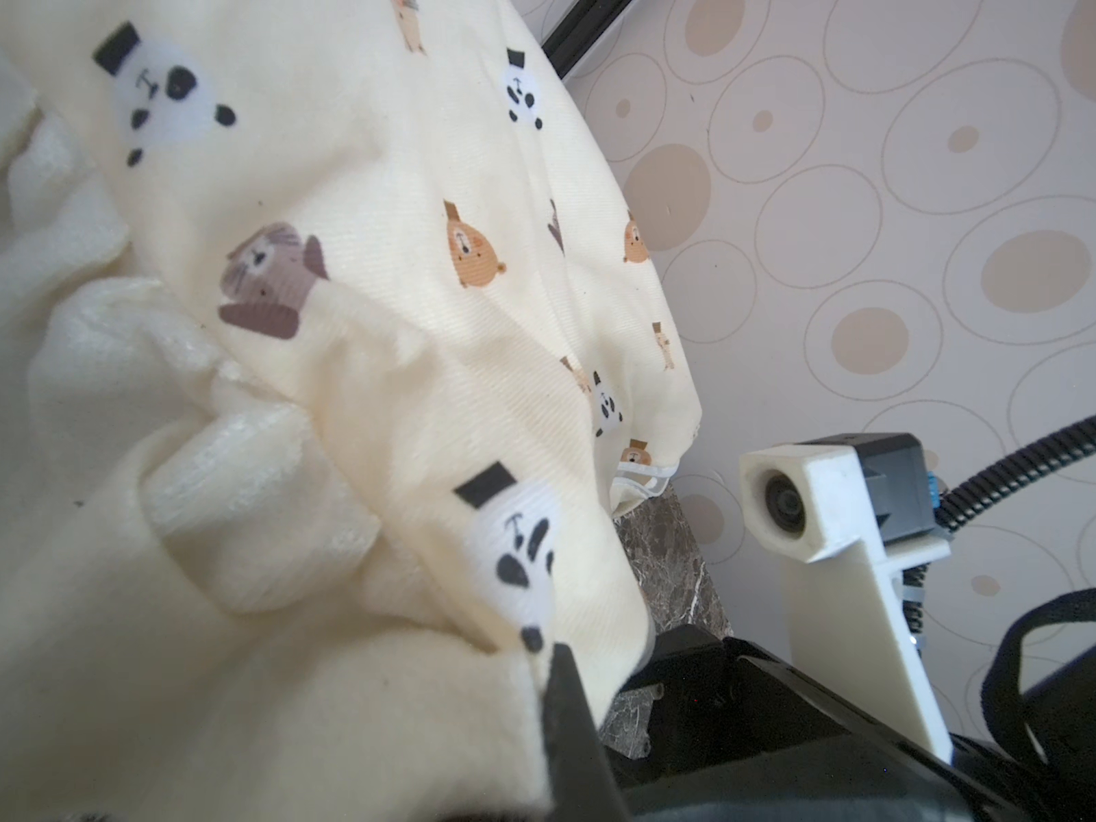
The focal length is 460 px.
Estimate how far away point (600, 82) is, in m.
0.547
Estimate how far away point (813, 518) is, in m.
0.135
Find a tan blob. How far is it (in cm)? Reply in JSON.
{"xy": [1038, 269], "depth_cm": 35.9}
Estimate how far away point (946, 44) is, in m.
0.369
